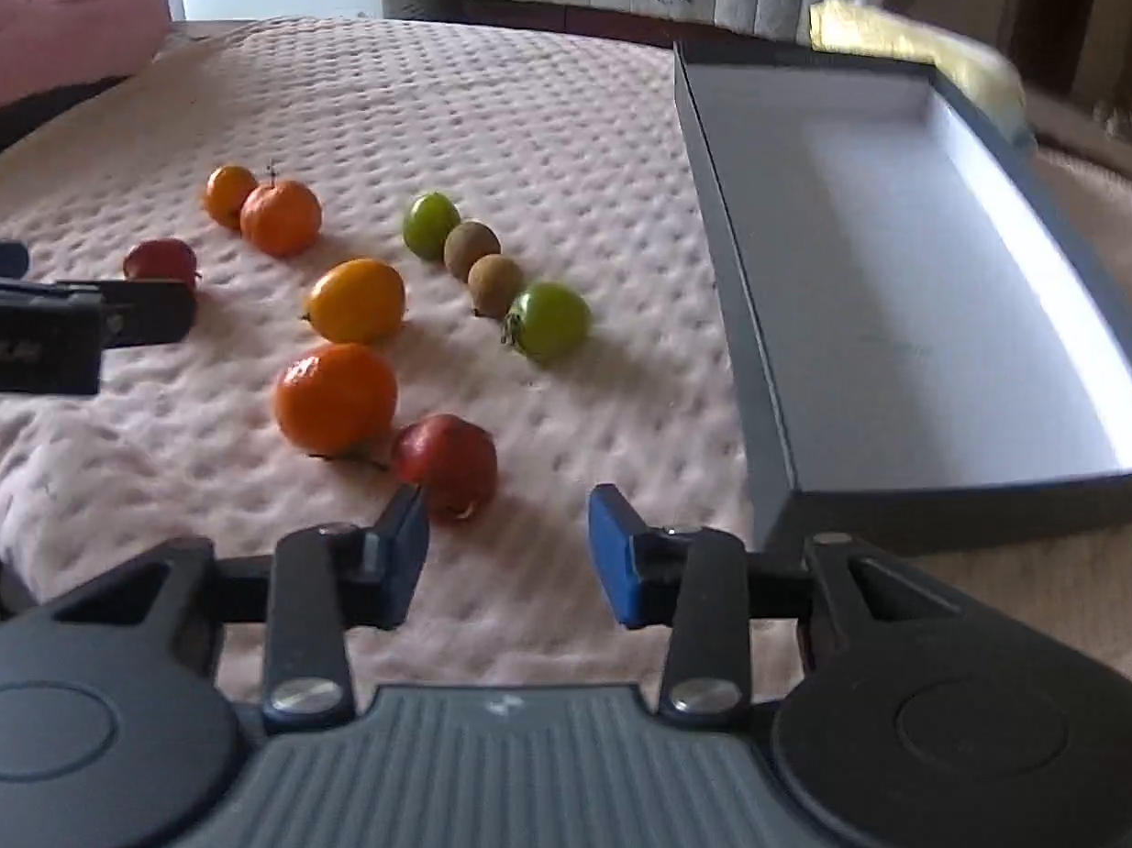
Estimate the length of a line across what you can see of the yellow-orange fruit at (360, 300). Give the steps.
True size ≈ 3.8 cm
Edges: (308, 296), (405, 305)
Apparent size = √((405 - 308)² + (305 - 296)²) = 97 px
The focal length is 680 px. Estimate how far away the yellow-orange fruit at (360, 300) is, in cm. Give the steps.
Depth = focal length × true size / apparent size = 680 × 3.8 / 97 = 26.6 cm
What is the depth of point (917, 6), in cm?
163.5
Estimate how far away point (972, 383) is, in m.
0.23
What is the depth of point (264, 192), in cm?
30.6
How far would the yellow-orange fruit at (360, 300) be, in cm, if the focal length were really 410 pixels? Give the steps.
Depth = focal length × true size / apparent size = 410 × 3.8 / 97 = 16.1 cm
